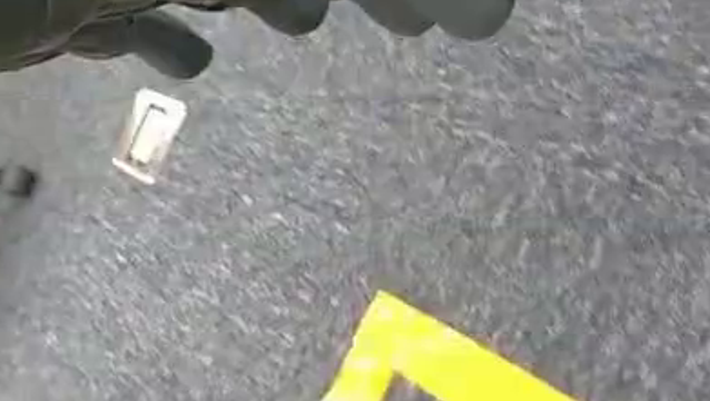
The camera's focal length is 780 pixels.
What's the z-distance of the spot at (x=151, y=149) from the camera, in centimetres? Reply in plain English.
I'd say 102.6 cm.
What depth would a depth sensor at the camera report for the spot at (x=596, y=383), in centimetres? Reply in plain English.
About 57.3 cm from the camera.
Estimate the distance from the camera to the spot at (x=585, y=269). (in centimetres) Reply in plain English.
60.4 cm, roughly.
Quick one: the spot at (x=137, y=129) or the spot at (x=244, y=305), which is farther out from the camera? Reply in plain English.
The spot at (x=137, y=129), I'd say.
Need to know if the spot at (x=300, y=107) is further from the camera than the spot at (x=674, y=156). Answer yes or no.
Yes.
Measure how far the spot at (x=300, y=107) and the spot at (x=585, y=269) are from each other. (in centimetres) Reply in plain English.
Around 38.0 cm.
